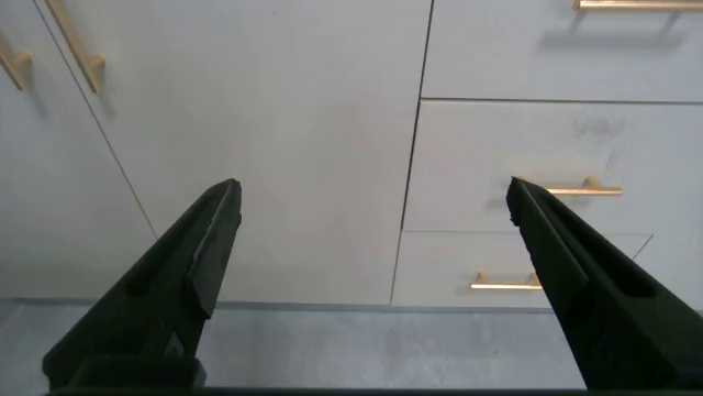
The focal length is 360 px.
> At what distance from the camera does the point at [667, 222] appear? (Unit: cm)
58.0 centimeters
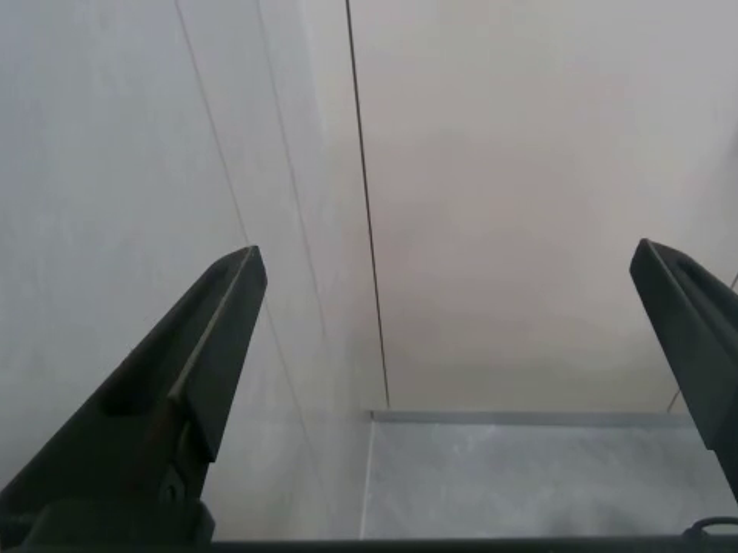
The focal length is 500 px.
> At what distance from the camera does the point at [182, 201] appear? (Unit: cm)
20.9 centimeters
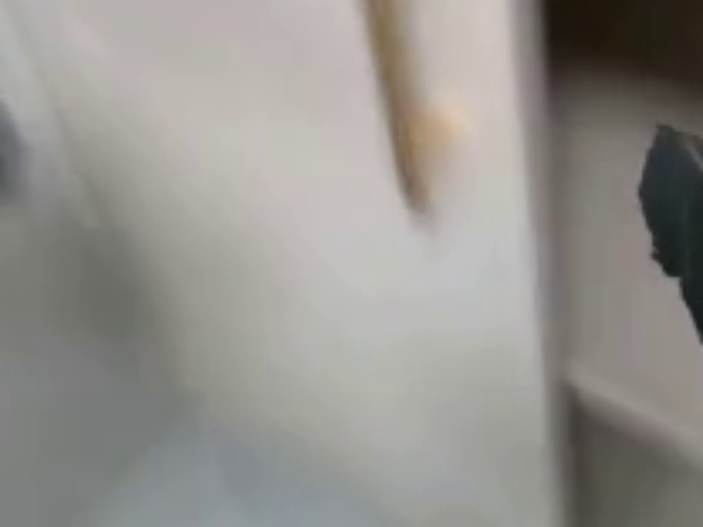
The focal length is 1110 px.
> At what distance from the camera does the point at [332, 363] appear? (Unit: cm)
74.6 centimeters
